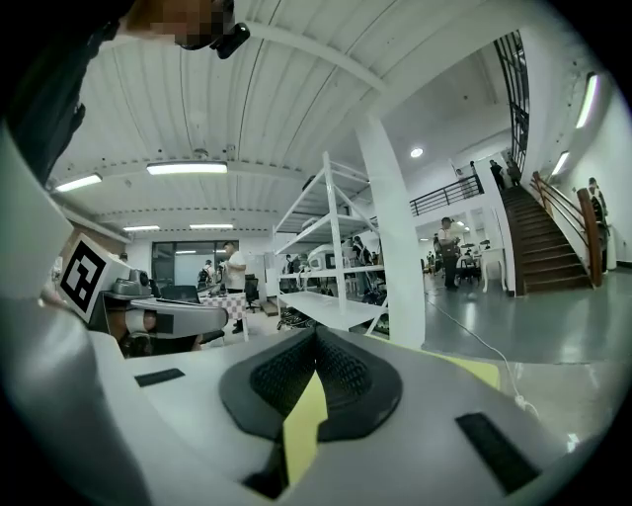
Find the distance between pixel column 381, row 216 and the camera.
119 cm
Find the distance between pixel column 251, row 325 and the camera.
287 cm
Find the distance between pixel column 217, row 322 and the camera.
13 cm
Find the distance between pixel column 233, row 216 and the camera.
395 cm
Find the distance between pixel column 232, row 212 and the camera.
373 cm
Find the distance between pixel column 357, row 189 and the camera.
151 cm
